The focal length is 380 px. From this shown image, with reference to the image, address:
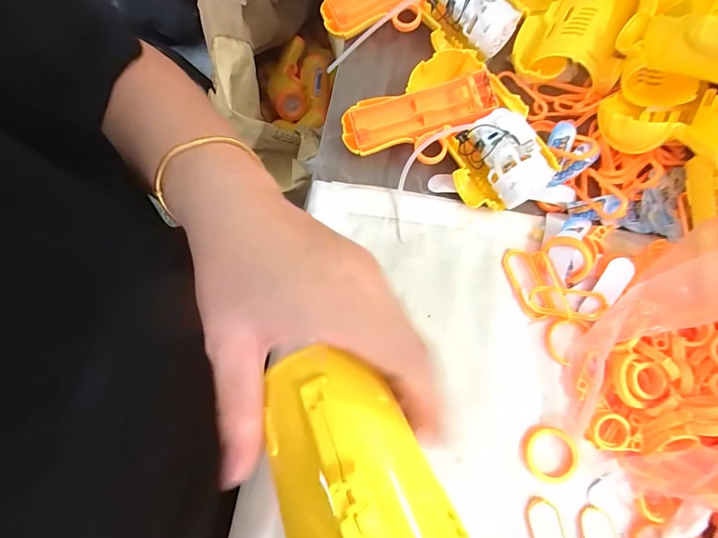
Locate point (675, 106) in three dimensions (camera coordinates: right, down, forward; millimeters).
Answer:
(239, -123, 287)

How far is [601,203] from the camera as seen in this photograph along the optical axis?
0.291 m

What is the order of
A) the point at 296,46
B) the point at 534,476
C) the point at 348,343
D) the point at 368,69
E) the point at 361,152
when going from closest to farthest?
the point at 348,343
the point at 534,476
the point at 361,152
the point at 368,69
the point at 296,46

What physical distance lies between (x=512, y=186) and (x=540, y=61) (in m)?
0.121

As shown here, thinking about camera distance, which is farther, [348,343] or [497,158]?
[497,158]

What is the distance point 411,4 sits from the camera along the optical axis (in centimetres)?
31.3

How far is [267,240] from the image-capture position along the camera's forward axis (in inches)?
6.14

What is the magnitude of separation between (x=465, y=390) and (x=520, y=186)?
0.477 feet

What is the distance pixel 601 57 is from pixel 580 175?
97 millimetres

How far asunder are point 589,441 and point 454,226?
0.558ft

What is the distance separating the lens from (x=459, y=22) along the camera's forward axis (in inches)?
12.31

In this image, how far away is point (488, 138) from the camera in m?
0.277

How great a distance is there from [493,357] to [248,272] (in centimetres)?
19.5

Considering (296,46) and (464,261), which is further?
(296,46)

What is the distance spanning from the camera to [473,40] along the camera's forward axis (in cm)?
30.6

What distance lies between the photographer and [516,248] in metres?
0.293

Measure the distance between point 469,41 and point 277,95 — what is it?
1.472 ft

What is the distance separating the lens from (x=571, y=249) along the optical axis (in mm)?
267

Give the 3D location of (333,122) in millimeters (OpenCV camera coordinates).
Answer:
(-21, -124, 321)

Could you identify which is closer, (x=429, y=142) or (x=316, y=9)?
(x=429, y=142)

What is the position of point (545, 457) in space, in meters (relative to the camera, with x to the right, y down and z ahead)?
(0.125, 0.126, 0.254)

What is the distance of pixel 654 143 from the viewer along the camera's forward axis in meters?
0.267

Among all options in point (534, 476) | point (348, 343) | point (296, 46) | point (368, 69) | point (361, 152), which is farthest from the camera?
point (296, 46)
